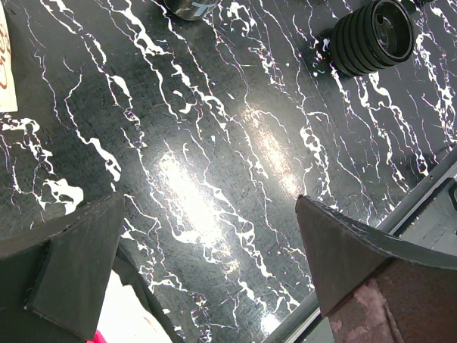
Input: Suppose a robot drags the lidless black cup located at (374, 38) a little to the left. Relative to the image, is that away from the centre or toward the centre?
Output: toward the centre
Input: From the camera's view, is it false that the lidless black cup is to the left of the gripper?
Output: yes
